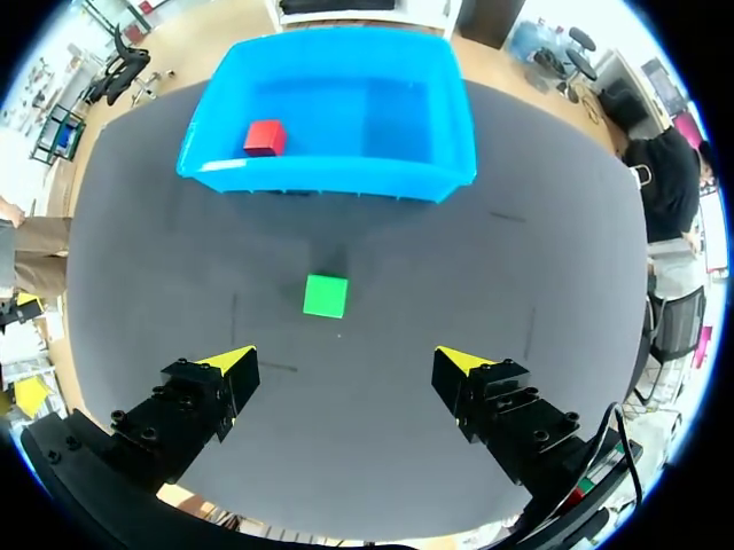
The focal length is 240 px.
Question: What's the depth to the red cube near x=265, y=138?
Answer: 0.185m.

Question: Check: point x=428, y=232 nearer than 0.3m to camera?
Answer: Yes.

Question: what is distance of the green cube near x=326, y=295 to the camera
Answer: 0.179m.

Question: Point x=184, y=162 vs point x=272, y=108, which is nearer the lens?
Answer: Point x=184, y=162.

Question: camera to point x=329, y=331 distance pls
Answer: 0.206m.

